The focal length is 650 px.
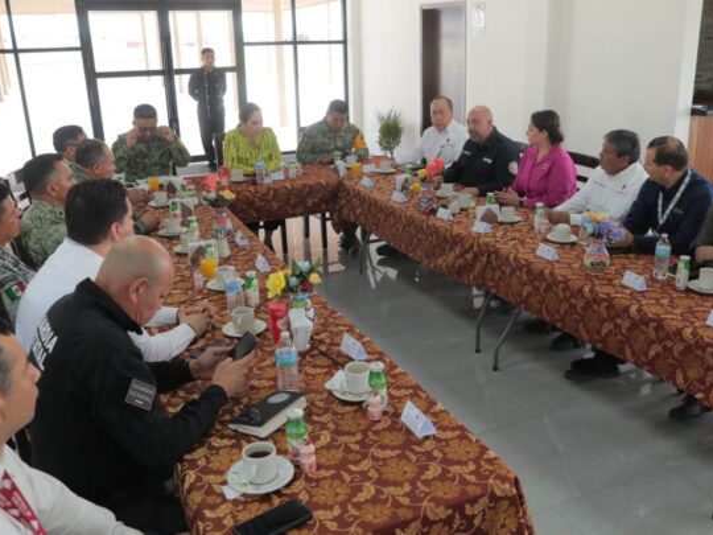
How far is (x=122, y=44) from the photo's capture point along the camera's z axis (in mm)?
8671

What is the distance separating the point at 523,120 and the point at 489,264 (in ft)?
11.2

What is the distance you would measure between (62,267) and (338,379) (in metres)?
0.97

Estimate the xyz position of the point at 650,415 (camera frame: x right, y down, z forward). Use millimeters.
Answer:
(1387, 699, 2991)

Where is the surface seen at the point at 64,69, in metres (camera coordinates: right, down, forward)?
(-3.67, -2.50, 8.59)

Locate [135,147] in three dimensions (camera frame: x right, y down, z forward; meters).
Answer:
(-1.63, -0.89, 5.01)

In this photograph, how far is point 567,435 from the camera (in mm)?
2883

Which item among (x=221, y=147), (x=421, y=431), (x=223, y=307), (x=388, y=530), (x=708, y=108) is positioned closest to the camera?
(x=388, y=530)

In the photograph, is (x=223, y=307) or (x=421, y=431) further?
(x=223, y=307)

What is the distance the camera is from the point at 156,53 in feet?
28.8

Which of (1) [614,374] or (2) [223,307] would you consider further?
(1) [614,374]

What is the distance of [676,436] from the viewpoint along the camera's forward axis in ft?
9.25

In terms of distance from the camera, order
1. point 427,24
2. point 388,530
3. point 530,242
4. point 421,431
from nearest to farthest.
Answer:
point 388,530, point 421,431, point 530,242, point 427,24

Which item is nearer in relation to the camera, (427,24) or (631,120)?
(631,120)

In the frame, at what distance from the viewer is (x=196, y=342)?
2.30 metres

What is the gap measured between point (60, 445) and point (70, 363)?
239mm

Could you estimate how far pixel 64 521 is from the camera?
1.44 meters

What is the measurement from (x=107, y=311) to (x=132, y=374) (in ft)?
0.63

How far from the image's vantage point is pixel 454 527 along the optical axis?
1498 millimetres

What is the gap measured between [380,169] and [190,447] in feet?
12.1

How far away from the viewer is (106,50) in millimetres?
8518

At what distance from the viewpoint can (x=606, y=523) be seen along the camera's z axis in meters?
2.34

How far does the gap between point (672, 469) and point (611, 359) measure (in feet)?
2.62
